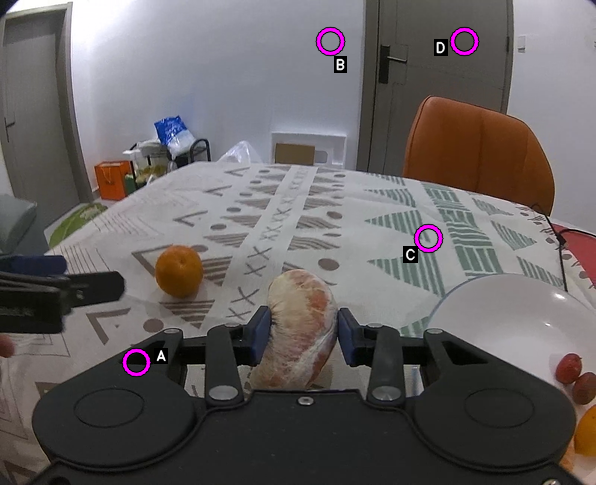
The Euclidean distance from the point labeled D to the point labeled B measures 777 millimetres.
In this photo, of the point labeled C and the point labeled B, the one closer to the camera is the point labeled C.
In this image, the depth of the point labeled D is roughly 1038 millimetres.
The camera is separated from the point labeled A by 69 millimetres.
